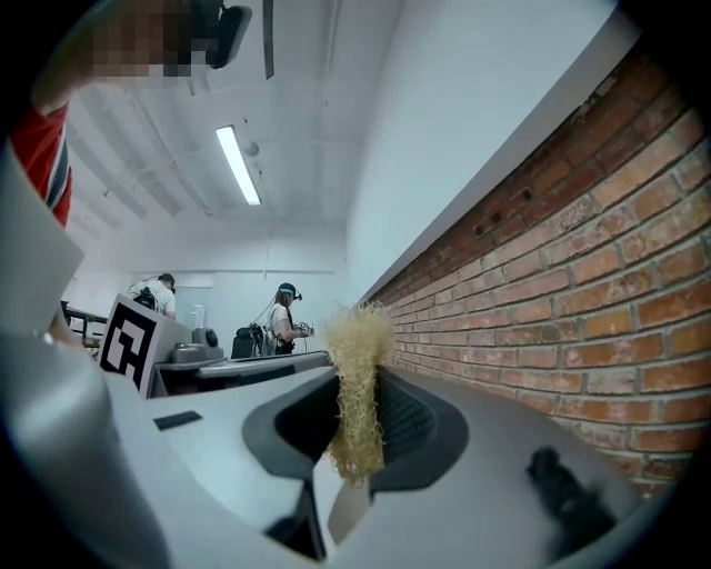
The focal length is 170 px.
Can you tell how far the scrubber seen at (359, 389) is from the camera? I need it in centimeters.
about 9.2 cm
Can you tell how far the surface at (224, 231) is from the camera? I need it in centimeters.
about 270.8 cm
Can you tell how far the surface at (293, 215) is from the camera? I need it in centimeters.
about 299.3 cm
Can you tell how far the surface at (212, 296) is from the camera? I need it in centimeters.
about 239.7 cm
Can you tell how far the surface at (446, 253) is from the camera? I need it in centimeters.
about 66.3 cm
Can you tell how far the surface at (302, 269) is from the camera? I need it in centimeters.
about 284.6 cm
